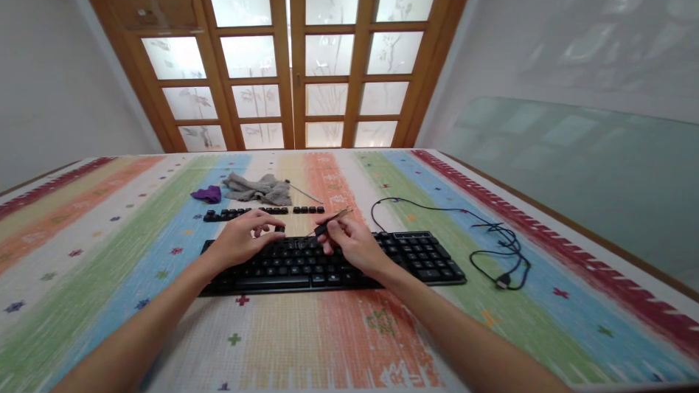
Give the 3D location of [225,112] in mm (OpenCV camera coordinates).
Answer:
(-1121, -1033, 1864)

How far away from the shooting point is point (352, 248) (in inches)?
12.82

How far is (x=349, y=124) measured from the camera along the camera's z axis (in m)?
2.24

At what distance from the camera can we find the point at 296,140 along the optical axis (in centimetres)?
231.7

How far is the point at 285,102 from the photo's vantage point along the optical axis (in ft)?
6.41

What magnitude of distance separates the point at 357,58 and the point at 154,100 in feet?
5.76

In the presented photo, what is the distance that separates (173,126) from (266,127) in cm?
88.0

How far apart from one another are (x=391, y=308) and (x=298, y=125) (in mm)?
2202

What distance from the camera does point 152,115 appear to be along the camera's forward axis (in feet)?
5.50

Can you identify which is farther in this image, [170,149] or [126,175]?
[170,149]

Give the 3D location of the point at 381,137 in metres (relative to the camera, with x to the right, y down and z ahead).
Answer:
(0.313, -0.801, 2.433)

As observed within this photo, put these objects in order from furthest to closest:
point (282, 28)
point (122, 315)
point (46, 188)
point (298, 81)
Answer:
1. point (298, 81)
2. point (282, 28)
3. point (46, 188)
4. point (122, 315)

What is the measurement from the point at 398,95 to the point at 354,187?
193.4 cm

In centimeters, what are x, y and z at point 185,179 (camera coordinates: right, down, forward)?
(-51.1, -6.8, 62.6)

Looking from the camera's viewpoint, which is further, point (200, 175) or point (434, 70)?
point (434, 70)

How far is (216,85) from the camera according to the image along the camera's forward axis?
5.488ft

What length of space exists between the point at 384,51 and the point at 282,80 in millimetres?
861

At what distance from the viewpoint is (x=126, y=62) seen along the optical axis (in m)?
1.33

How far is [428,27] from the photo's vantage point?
1763mm

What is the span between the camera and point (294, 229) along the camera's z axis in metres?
0.48

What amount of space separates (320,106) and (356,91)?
34.4 centimetres

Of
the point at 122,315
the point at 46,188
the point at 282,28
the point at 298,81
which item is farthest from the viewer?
the point at 298,81

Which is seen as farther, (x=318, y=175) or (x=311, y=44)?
(x=311, y=44)
